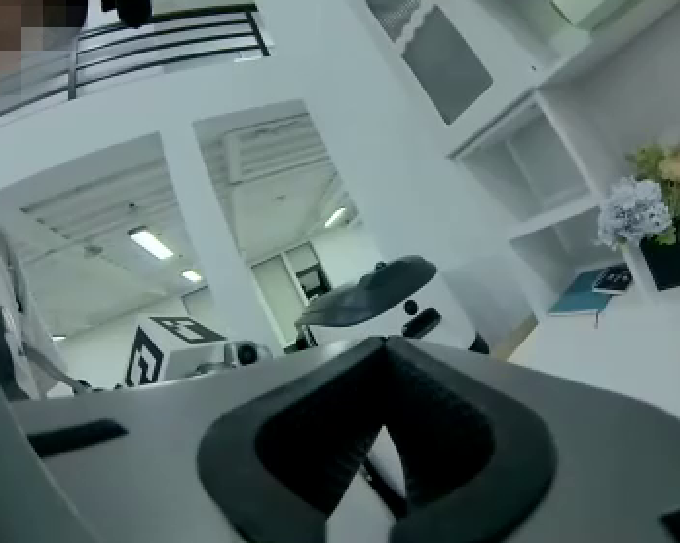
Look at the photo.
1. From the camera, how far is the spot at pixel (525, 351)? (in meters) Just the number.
0.599
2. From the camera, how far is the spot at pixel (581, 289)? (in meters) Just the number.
0.609
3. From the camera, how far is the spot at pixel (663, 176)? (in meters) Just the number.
0.356
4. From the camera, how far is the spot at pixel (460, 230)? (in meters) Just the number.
1.123
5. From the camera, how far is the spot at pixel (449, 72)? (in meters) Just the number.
0.540
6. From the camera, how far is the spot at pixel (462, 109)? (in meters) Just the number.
0.561
